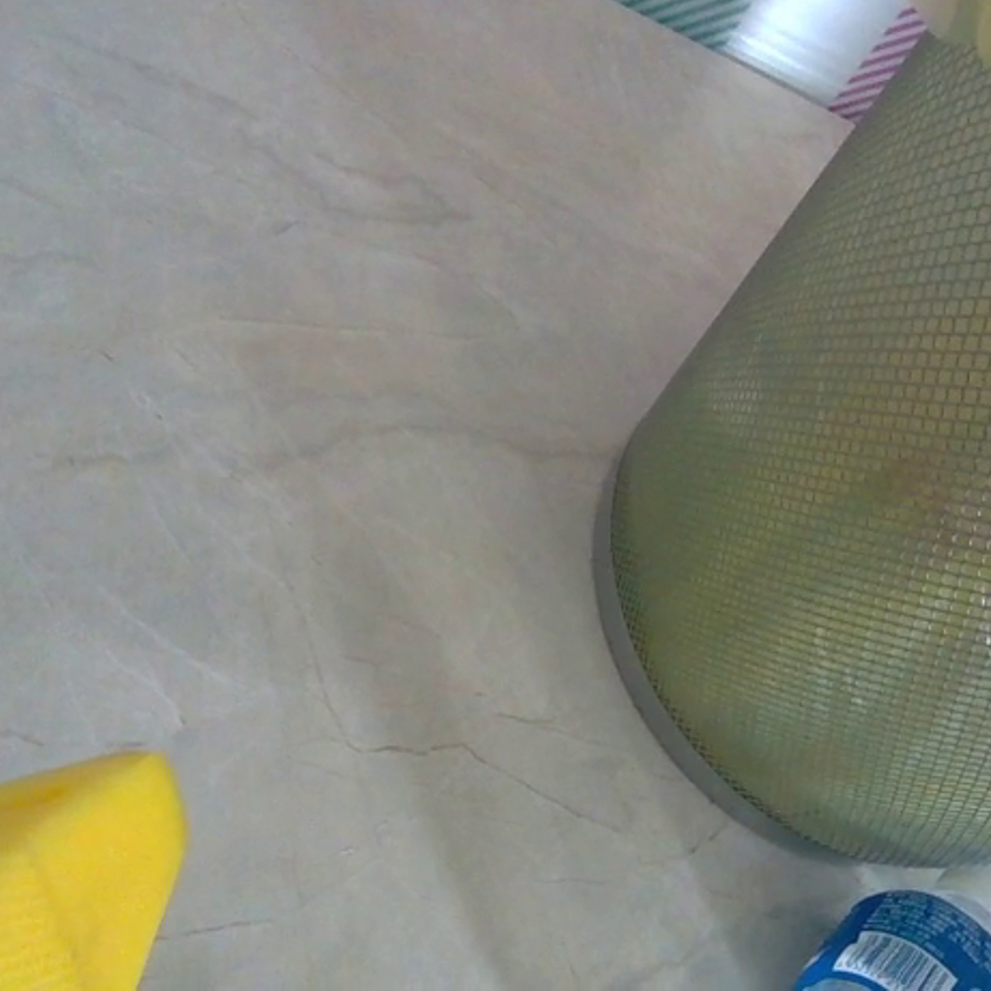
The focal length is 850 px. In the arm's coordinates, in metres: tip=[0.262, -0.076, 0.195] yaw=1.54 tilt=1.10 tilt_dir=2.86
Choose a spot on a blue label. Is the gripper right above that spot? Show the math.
Blue label: at (901, 942)
Going straight down, the gripper lands at: (314, 937)
Gap right in the image ≈ 0.159 m
Gap up in the image ≈ -0.001 m
Image right, in the arm's axes = (cos(yaw), sin(yaw)) = (cos(1.54), sin(1.54)) = (0.031, 1.000)
Image up, in the arm's axes = (-sin(yaw), cos(yaw)) = (-1.000, 0.031)
Move = gap right * image right + gap up * image up = 0.159 * (0.031, 1.000) + (-0.001) * (-1.000, 0.031) = (0.006, 0.159) m
New position = tip + move = (0.262, -0.076) + (0.006, 0.159) = (0.268, 0.083) m
Length of the move = sqrt(0.006^2 + 0.159^2) = 0.159 m
Lined up (within 0.02 m)? 0.159 >= 0.02, so no
